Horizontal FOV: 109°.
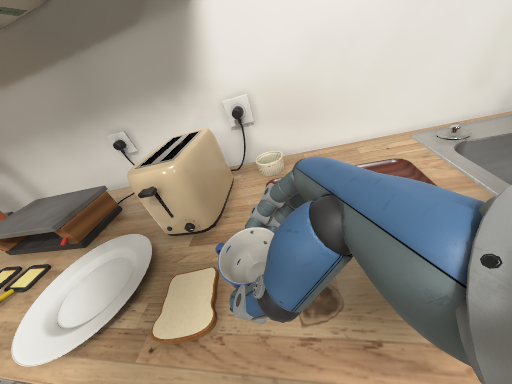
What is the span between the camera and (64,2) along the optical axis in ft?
1.583

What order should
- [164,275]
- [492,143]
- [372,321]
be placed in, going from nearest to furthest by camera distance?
[372,321] < [164,275] < [492,143]

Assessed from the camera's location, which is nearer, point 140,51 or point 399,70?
point 399,70

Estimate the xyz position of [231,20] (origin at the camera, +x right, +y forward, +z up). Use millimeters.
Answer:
(-62, 468, 433)

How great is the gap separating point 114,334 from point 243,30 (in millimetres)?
717

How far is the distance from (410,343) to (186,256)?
1.312 feet

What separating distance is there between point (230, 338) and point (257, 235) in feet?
0.510

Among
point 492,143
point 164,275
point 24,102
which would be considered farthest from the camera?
point 24,102

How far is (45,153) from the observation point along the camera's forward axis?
2.617ft

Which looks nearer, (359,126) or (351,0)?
(351,0)

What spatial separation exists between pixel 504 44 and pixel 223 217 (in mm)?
799

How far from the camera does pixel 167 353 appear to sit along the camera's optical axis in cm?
28.0

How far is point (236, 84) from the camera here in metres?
0.554

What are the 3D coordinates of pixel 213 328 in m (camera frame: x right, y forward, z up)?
(-0.067, 0.290, -0.214)

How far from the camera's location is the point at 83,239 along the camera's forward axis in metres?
0.549

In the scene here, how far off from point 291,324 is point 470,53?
2.425 ft

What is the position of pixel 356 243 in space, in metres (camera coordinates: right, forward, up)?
(0.048, 0.089, -0.025)

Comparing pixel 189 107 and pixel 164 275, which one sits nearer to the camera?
pixel 164 275

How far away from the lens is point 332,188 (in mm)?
118

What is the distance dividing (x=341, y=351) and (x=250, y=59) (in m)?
0.644

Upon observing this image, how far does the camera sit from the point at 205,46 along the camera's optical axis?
1.661 feet

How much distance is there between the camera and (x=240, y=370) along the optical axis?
242 millimetres

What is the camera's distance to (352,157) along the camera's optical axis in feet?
1.816
